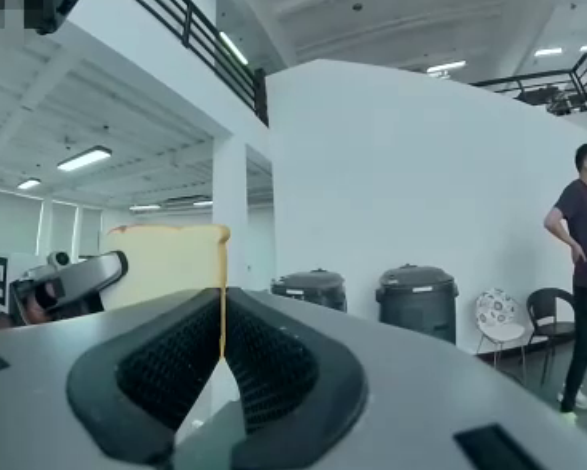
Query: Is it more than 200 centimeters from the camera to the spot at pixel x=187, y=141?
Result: yes
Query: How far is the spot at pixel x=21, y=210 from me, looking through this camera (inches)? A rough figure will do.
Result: About 121 inches from the camera.
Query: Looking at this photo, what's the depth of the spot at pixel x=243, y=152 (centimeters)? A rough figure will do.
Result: Roughly 217 centimeters.
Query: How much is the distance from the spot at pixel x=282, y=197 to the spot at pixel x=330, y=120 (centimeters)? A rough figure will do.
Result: Close to 107 centimeters.
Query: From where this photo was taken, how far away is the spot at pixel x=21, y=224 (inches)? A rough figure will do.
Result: Around 122 inches.
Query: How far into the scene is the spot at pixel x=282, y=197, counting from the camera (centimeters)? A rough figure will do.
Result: Looks like 284 centimeters.
